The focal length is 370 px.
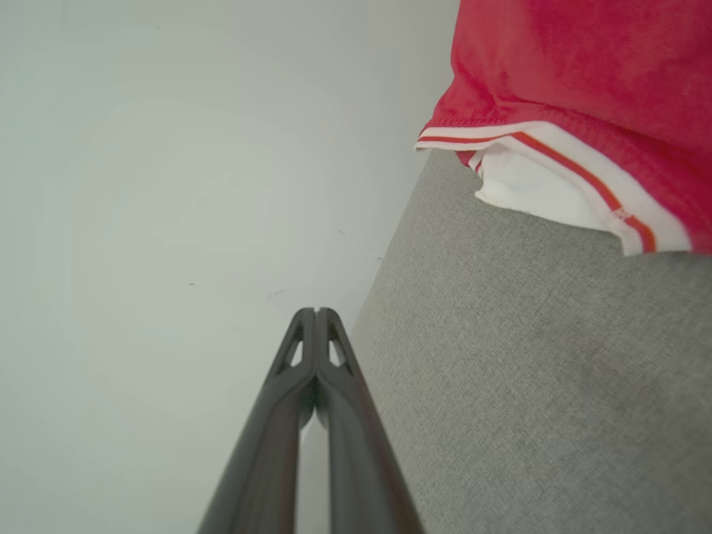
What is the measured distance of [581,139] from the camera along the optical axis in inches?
5.72

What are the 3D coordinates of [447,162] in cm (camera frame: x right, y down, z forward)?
(8.1, -9.4, 35.2)

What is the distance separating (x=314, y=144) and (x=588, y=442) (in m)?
0.576

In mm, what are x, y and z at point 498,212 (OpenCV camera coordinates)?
(89, -34, 248)

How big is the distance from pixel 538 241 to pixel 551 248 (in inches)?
0.40

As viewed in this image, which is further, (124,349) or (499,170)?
(124,349)

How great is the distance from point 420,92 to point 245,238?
38.3 centimetres

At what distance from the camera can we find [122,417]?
786 millimetres

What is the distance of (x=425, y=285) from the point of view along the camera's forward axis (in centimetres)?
31.0

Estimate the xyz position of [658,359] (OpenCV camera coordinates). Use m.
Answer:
(0.108, 0.033, 0.137)

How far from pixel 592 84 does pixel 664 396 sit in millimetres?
111

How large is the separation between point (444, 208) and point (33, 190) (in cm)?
69.3

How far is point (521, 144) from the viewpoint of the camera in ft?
0.554

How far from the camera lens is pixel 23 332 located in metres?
0.677

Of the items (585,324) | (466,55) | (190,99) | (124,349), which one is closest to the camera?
(585,324)

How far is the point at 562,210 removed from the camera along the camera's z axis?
0.158 m

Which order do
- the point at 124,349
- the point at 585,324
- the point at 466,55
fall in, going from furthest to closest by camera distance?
the point at 124,349 → the point at 466,55 → the point at 585,324

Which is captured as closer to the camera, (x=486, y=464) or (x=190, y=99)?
(x=486, y=464)

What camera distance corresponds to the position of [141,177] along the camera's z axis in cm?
61.0

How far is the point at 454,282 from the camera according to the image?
27.1cm

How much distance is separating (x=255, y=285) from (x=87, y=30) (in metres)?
0.472

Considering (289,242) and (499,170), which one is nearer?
(499,170)

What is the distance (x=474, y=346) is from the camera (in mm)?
229
